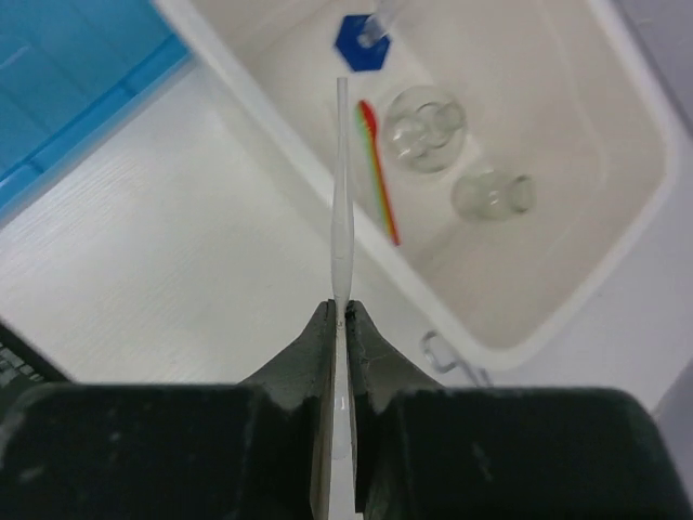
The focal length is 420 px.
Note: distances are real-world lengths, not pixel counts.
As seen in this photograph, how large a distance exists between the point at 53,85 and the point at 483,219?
0.39m

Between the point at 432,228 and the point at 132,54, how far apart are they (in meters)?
0.31

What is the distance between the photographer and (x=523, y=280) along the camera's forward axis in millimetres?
324

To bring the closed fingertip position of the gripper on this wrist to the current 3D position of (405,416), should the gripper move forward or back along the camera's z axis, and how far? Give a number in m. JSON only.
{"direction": "back", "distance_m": 0.111}

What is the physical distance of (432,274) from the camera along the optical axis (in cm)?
44.2

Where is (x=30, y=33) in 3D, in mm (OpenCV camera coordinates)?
(-243, -176, 323)

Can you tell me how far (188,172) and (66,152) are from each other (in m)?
0.09

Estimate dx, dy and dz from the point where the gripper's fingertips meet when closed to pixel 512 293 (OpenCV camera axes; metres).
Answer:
(0.128, 0.007, 0.170)

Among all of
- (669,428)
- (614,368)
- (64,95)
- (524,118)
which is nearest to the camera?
(64,95)

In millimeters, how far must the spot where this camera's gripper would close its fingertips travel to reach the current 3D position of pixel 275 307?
258

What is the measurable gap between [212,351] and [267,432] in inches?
14.34

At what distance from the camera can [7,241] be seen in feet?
1.09

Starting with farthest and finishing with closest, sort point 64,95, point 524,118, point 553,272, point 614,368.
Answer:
1. point 614,368
2. point 524,118
3. point 64,95
4. point 553,272

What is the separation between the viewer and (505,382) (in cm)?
47.9

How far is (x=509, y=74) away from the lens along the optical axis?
14.18 inches

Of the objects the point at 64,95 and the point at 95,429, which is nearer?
the point at 95,429

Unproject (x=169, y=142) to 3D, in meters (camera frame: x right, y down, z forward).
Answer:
(-0.153, -0.103, 0.363)

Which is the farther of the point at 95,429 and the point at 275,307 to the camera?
the point at 275,307

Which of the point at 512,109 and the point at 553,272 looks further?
the point at 512,109

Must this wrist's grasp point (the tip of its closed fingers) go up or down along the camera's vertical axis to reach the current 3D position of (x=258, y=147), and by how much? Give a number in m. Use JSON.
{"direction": "up", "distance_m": 0.120}

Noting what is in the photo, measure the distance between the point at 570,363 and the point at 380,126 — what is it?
1.183ft

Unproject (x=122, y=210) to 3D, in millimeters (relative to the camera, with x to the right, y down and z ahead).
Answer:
(-189, -43, 355)

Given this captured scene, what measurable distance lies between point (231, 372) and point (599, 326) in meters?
0.44

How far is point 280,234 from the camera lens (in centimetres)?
39.5

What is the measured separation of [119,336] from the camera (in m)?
0.36

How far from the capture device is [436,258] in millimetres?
445

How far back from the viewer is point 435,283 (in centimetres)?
42.0
